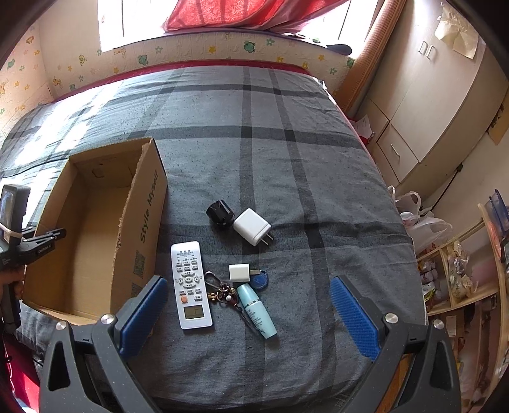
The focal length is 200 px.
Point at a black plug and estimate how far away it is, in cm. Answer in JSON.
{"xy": [219, 212], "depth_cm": 31.4}
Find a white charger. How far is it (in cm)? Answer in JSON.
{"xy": [253, 226], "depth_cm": 31.6}
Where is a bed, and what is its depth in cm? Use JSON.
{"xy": [286, 152], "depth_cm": 44.5}
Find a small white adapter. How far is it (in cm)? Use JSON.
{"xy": [240, 273], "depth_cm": 27.6}
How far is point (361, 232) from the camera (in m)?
0.345
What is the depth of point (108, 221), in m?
0.312
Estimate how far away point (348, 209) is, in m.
0.375
